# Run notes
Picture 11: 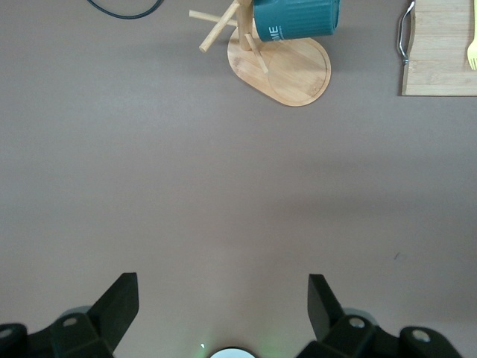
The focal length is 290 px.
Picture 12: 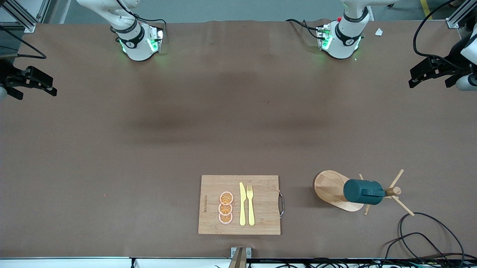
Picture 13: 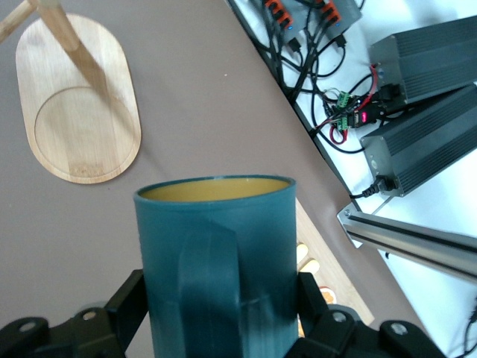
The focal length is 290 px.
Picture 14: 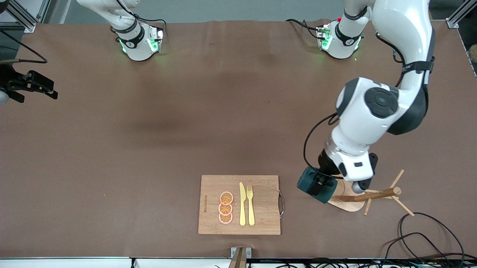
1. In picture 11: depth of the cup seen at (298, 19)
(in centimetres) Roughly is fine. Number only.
36
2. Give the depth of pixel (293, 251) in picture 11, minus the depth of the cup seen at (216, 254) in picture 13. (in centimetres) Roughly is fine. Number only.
57
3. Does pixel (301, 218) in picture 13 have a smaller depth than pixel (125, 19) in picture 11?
Yes
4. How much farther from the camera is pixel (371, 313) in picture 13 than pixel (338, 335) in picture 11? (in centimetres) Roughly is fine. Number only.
46
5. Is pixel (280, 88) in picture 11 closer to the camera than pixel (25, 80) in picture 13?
No
